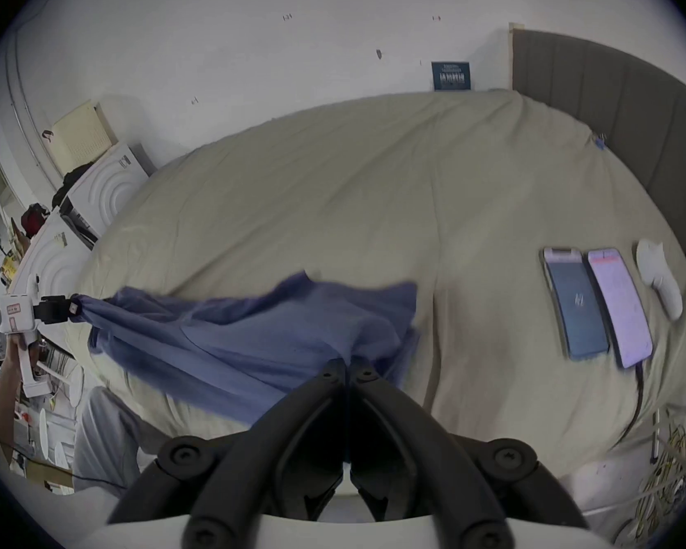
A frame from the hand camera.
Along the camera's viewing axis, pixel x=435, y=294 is 24 cm out.
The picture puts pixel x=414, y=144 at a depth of 41 cm.
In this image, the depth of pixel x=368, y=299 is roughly 25 cm.
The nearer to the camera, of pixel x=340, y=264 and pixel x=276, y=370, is pixel x=276, y=370.
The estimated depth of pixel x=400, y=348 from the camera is 20 cm.
